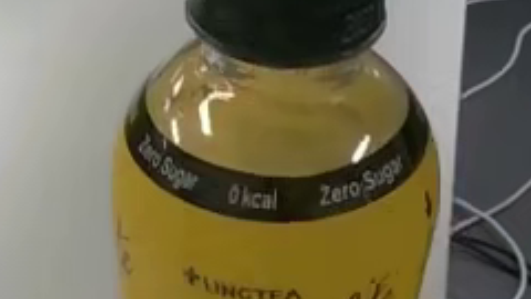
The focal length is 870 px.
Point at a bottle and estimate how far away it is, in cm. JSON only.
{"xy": [273, 220], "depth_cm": 14.0}
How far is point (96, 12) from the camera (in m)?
0.50
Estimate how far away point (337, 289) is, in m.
0.15
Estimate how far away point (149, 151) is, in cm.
14.7
